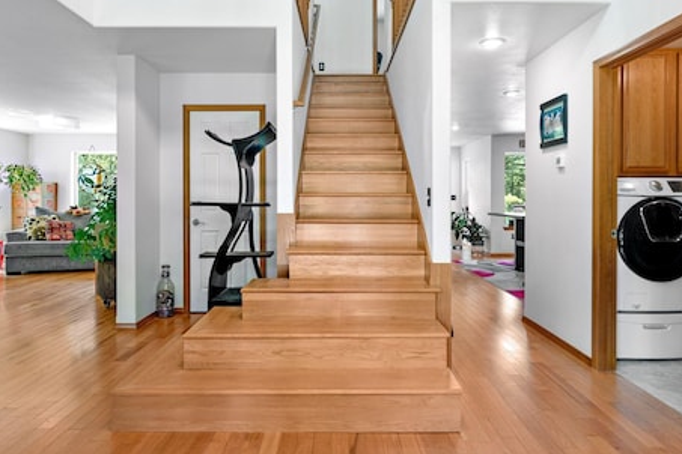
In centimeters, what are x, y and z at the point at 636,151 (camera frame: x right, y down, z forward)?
(196, -51, 323)

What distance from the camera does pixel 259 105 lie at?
4.65 metres

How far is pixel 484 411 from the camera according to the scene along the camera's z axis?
261 cm

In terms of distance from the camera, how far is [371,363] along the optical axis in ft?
8.46

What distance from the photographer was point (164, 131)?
15.3 ft

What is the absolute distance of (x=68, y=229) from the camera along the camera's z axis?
6991 millimetres

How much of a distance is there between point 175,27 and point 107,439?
8.24ft

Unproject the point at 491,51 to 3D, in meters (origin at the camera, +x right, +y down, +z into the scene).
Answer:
(1.20, -1.41, 3.83)

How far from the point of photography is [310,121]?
15.7 feet

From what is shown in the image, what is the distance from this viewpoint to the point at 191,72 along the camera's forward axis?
15.0 feet

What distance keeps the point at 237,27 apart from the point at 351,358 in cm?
225

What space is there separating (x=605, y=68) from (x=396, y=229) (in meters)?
1.69

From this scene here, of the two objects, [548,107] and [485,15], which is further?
[548,107]

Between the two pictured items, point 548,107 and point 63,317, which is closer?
point 548,107

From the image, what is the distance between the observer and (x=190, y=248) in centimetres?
472

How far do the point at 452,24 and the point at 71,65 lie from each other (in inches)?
133

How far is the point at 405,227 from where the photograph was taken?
3501 mm

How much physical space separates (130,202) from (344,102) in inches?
94.4

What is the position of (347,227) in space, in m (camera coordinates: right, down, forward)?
(0.04, 0.00, 3.50)

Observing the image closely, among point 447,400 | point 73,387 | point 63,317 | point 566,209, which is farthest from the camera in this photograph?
point 63,317

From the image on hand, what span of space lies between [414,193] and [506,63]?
157 centimetres

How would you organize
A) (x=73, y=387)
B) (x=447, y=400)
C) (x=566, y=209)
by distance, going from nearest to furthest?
(x=447, y=400) → (x=73, y=387) → (x=566, y=209)
